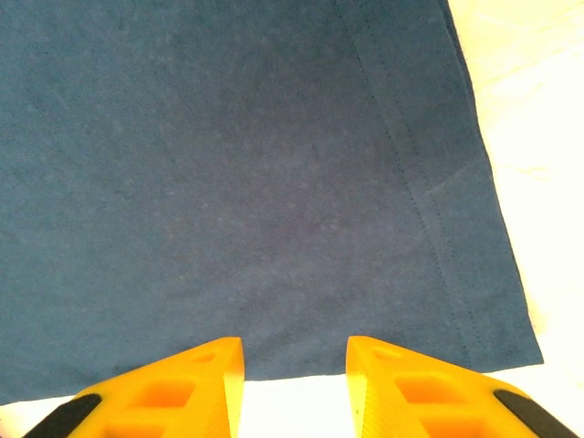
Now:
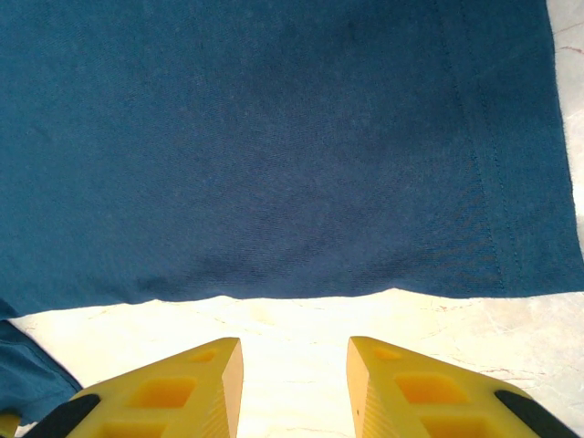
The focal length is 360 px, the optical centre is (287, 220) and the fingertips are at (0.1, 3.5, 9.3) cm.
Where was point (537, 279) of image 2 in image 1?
[498, 356]
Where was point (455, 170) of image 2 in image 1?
[416, 261]
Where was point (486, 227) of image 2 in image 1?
[450, 312]
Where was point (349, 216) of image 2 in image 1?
[325, 305]
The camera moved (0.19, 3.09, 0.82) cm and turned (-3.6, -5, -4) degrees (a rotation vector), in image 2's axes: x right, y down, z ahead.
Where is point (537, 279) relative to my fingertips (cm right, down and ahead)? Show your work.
In image 1: (498, 356)
Lens distortion: small
Without the rotation = (498, 356) rotated by (3.6, 5, 4) degrees = (527, 353)
Disparity in y = 353 − 279 = 74 px
Pixels from centre = 353 − 220 = 133 px
Depth = (focal length × move down − pixels from centre × move ahead) ÷ disparity = (360 × 3.09 − 133 × 0.82) ÷ 74 = (1112.4 − 109.06) ÷ 74 = 1003.34 ÷ 74 = 13.6 cm
Right of the camera ≈ 9.6 cm
Down from the camera ≈ 2.3 cm
Offset = (right, down, depth) − fingertips = (9.6, 2.3, 13.6) − (0.1, 3.5, 9.3) = (9.5, -1.2, 4.3) cm
Between the fingers? no
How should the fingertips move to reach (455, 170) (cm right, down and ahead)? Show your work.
In image 1: (416, 261)
Lens distortion: small
Without the rotation = (416, 261) rotated by (3.6, 5, 4) degrees = (449, 250)
Disparity in y = 250 − 170 = 80 px
Pixels from centre = 250 − 220 = 30 px
Depth = (focal length × move down − pixels from centre × move ahead) ÷ disparity = (360 × 3.09 − 30 × 0.82) ÷ 80 = (1112.4 − 24.6) ÷ 80 = 1087.8 ÷ 80 = 13.6 cm
Right of the camera = (x − centre x) × depth ÷ focal length = (455 − 287) × 13.6 ÷ 360 = 6.3 cm
Down from the camera = (y − centre y) × depth ÷ focal length = (170 − 220) × 13.6 ÷ 360 = -1.9 cm
Offset = (right, down, depth) − fingertips = (6.3, -1.9, 13.6) − (0.1, 3.5, 9.3) = (6.2, -5.4, 4.3) cm
Between the fingers? no
